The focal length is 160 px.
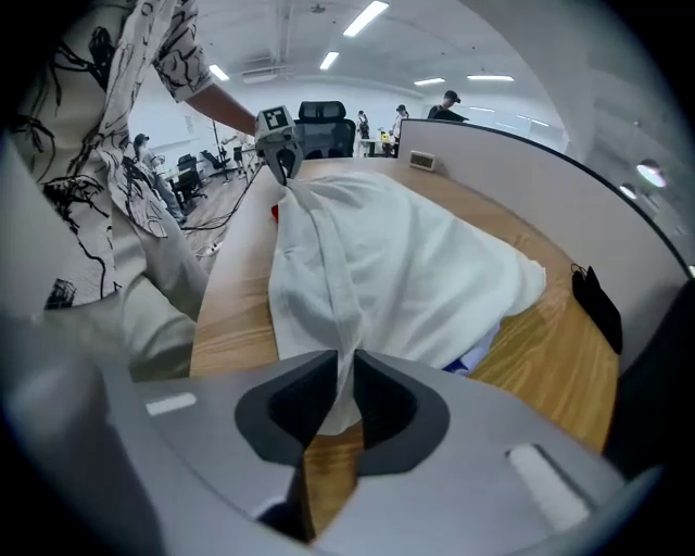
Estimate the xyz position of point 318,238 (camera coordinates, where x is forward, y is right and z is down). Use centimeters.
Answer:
(20.0, -3.7, -4.2)

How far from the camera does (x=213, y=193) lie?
115.28 inches

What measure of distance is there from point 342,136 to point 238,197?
100.78 inches

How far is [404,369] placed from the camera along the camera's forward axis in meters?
0.076

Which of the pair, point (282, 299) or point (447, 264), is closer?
point (282, 299)

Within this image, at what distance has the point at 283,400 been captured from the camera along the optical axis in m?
0.057

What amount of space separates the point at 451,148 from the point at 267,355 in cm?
93.5

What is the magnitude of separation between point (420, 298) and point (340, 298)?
0.075 m

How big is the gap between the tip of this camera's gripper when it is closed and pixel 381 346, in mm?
37

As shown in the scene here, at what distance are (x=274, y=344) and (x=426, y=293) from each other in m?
0.145

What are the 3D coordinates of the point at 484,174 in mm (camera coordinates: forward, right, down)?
(471, 531, -379)

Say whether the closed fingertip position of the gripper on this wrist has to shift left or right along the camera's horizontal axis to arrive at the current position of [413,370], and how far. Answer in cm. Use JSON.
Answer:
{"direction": "right", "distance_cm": 4.1}

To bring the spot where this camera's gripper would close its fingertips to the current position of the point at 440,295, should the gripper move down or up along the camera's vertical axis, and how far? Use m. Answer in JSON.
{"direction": "up", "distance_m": 0.030}

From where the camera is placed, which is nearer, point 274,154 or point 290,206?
point 290,206

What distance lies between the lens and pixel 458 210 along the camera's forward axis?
1.154ft

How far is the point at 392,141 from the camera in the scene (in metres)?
3.060

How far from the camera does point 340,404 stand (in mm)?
103

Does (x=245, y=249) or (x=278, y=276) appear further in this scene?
(x=245, y=249)

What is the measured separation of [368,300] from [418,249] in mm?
94

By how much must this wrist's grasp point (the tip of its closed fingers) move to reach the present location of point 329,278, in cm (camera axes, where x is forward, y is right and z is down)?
(5.1, -1.1, -4.7)

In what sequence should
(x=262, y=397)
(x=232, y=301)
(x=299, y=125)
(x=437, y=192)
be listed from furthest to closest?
(x=299, y=125) → (x=437, y=192) → (x=232, y=301) → (x=262, y=397)

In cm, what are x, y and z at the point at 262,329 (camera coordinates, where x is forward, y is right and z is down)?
(13.5, -7.8, 5.2)

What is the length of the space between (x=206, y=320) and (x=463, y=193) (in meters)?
0.709

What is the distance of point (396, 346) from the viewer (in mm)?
120

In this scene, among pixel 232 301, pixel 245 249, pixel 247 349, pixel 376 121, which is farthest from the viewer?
pixel 376 121

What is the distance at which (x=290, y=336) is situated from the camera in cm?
12.7

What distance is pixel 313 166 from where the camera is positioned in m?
0.631
